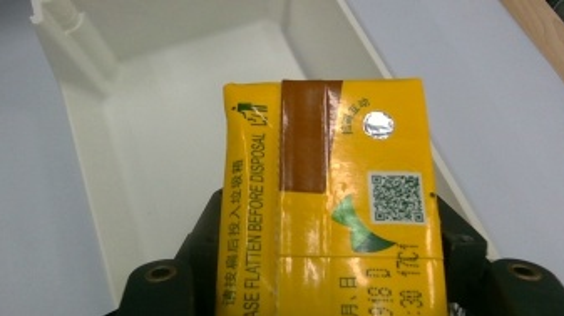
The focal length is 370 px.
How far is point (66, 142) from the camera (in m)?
0.294
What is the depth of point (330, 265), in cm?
7.2
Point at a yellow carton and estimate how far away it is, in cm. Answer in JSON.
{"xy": [337, 283], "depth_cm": 7.1}
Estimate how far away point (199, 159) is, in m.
0.289
